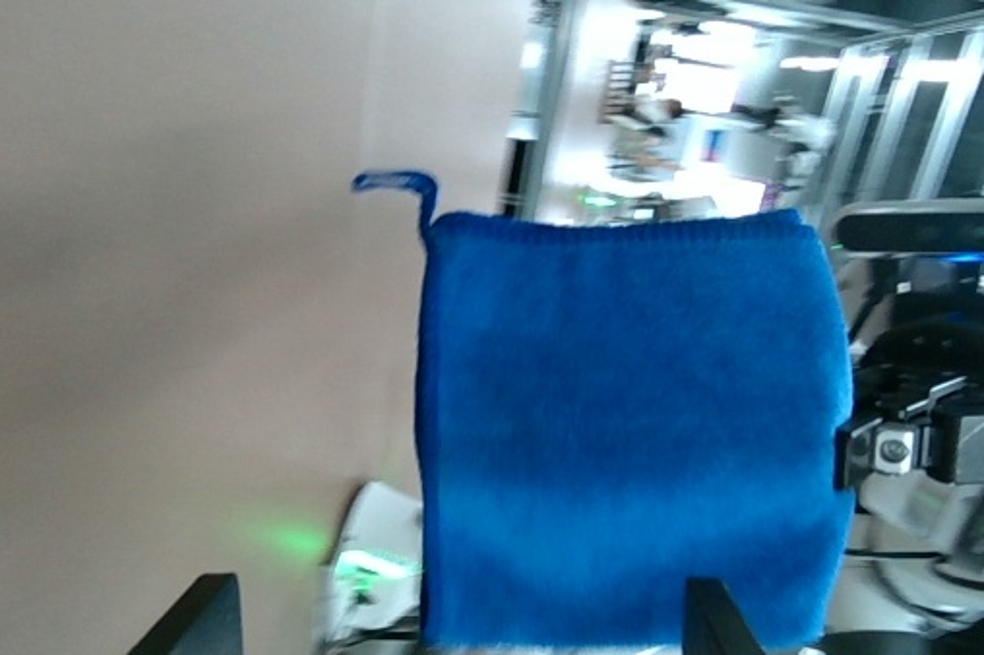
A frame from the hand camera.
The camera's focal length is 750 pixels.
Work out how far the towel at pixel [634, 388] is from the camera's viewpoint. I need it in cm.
22.5
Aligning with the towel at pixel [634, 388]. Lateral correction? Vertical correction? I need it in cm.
right 4.8 and up 4.2
